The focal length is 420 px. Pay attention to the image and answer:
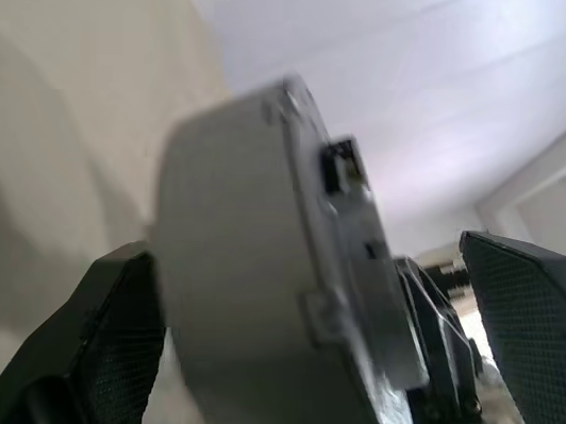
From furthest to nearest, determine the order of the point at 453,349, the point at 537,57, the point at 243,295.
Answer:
the point at 537,57 → the point at 453,349 → the point at 243,295

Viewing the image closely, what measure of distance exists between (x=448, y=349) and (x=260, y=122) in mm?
107

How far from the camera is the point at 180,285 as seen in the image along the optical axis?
0.204ft

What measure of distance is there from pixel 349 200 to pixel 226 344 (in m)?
0.03

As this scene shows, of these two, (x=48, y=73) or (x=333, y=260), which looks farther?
(x=48, y=73)

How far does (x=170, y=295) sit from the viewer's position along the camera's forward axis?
0.06 metres

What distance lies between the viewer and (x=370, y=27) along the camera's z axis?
0.82 metres

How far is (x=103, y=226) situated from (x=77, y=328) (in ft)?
0.46

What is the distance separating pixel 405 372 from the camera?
0.08 m

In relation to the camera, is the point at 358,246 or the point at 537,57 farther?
the point at 537,57

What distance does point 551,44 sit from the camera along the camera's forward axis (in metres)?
0.92

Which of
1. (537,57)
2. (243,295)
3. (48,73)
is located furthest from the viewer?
(537,57)

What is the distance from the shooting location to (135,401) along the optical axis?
0.07 m

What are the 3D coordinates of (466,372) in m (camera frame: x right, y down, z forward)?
(0.066, 0.058, 0.148)

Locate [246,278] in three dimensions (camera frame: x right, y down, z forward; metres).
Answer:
(-0.005, 0.010, 0.061)

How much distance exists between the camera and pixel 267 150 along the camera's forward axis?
6.5 centimetres

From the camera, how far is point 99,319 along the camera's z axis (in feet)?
0.22

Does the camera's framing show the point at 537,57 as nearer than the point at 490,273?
No

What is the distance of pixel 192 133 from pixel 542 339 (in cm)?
7.0

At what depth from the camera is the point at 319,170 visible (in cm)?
7.3

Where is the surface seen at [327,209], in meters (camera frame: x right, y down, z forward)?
(0.007, 0.000, 0.070)

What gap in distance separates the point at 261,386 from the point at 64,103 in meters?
0.18
